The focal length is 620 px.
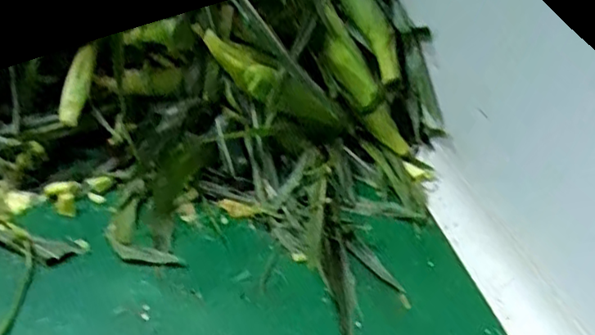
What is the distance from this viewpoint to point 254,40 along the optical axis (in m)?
0.956

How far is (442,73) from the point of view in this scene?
34.35 inches

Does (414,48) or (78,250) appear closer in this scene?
(78,250)

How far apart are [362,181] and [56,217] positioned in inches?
18.91

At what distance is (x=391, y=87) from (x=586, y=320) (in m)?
0.483

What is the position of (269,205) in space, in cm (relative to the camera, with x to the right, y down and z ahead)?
(-3.9, 5.4, 87.5)

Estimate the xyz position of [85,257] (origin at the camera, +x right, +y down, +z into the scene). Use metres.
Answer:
(-0.286, 0.122, 0.841)

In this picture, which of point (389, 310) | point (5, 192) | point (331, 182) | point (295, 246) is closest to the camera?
point (389, 310)

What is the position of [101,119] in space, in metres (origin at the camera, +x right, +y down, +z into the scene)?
(-0.300, -0.074, 0.954)

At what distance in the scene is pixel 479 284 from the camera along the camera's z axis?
0.717 meters

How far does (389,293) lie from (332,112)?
0.359 m

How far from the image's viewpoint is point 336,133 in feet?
3.268

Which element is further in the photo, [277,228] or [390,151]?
[390,151]

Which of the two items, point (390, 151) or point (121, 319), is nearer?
point (121, 319)

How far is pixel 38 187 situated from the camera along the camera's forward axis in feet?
3.174

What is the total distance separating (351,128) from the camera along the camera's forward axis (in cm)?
100.4

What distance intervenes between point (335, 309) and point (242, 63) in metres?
0.421

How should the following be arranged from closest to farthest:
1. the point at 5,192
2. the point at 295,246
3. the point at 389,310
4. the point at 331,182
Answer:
the point at 389,310 → the point at 295,246 → the point at 331,182 → the point at 5,192

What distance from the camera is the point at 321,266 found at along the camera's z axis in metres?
0.760

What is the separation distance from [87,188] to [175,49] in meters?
0.256

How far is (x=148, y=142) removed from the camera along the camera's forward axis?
96.7 centimetres

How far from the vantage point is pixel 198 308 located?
75.1 centimetres

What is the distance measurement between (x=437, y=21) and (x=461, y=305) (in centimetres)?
40.4
